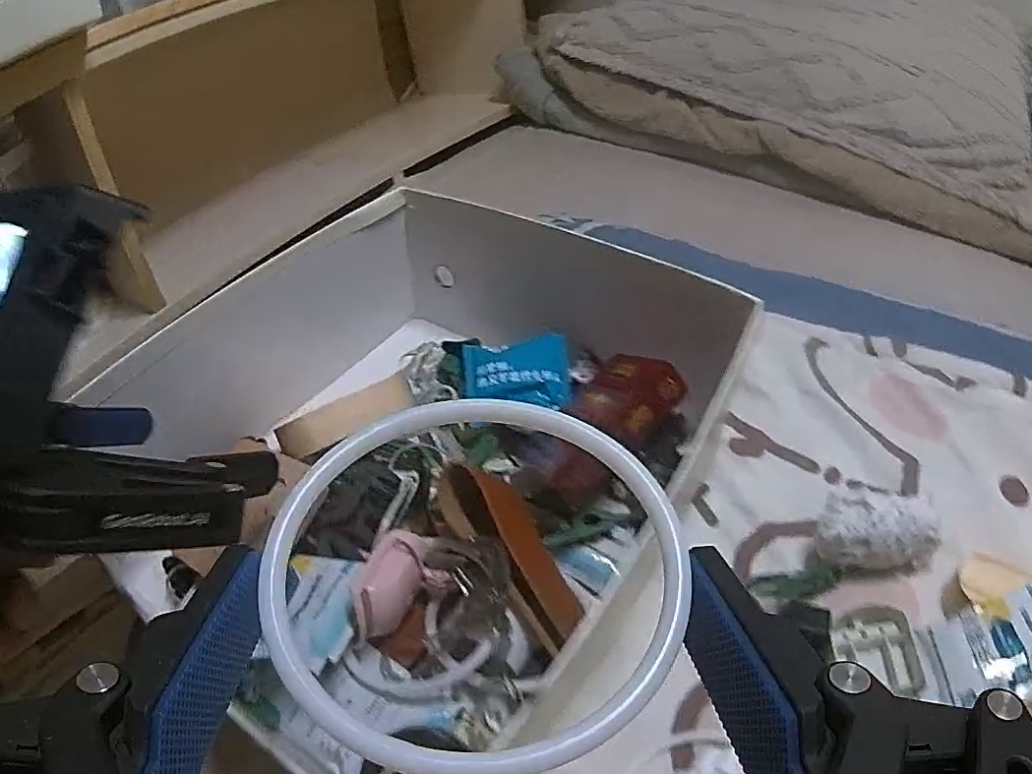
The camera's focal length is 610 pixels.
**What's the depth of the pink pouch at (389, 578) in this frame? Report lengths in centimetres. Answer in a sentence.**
The pink pouch at (389, 578) lies at roughly 25.2 centimetres from the camera.

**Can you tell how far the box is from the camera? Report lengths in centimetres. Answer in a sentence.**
The estimated depth of the box from the camera is 39.8 centimetres.

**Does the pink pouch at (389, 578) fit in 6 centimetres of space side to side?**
Yep

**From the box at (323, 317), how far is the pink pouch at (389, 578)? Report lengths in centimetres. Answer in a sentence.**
Going straight from the box at (323, 317) to the pink pouch at (389, 578) covers 20.7 centimetres.

